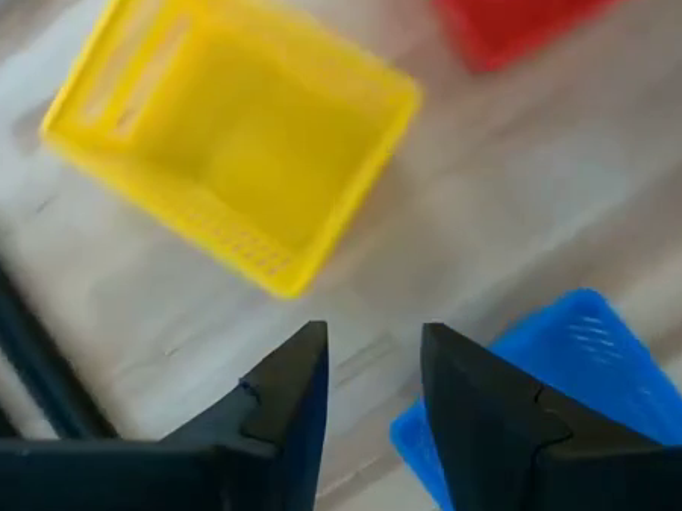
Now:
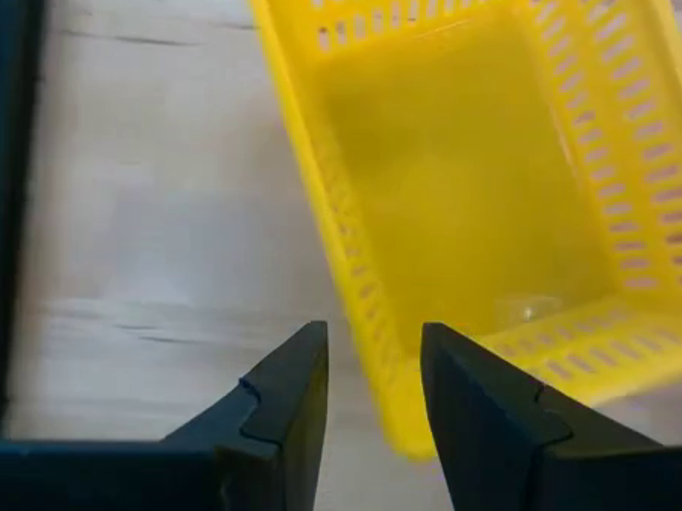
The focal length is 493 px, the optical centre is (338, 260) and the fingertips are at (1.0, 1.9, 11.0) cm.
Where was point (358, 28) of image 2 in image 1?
[134, 107]
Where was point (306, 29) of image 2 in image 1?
[106, 132]
